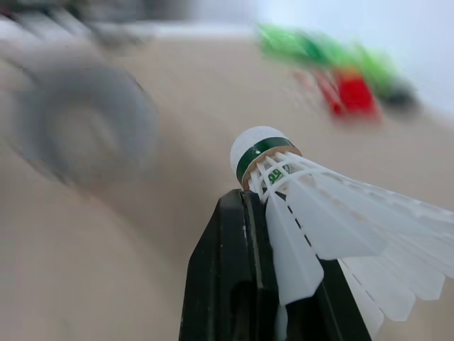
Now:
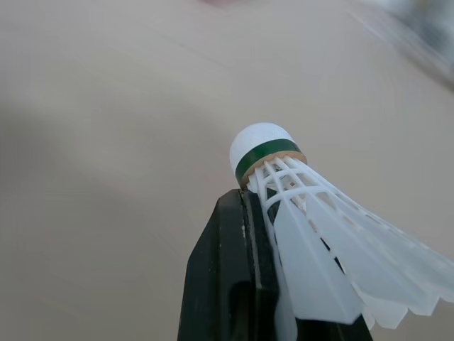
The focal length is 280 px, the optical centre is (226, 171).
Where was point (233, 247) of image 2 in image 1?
on the gripper
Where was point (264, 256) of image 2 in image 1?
on the gripper
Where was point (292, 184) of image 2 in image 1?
moved
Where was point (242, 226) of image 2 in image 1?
on the gripper
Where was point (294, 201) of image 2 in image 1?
moved
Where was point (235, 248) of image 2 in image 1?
on the gripper
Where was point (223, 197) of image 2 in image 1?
on the gripper
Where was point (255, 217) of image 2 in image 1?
on the gripper
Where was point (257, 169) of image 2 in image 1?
moved
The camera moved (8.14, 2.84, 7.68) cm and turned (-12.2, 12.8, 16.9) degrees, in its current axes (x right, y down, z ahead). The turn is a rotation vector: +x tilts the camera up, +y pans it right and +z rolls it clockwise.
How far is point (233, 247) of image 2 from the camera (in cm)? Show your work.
Same point in image 1: it moves with the camera, so can't triangulate
Estimated depth ≈ 6.3 cm
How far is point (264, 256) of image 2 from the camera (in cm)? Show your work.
Same point in image 1: it moves with the camera, so can't triangulate
Estimated depth ≈ 6.2 cm
